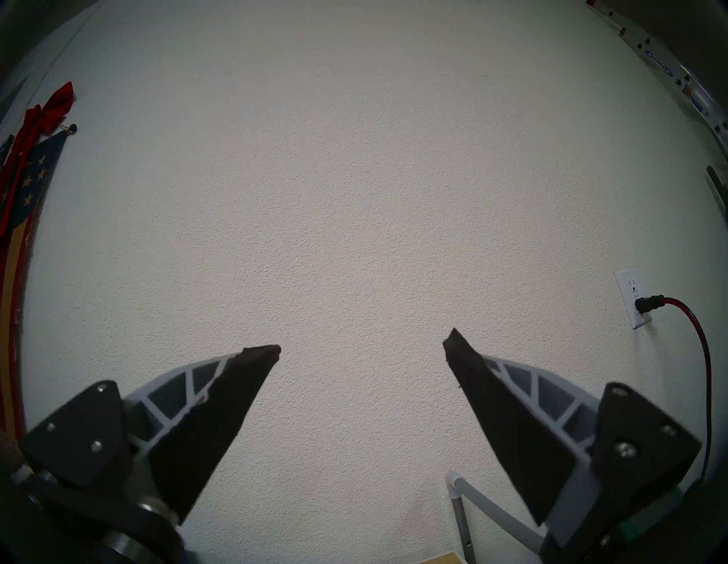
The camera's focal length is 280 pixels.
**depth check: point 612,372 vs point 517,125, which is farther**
point 517,125

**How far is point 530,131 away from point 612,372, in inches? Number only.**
19.9

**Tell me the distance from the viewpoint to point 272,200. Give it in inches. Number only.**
17.6

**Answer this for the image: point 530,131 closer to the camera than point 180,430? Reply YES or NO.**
NO.

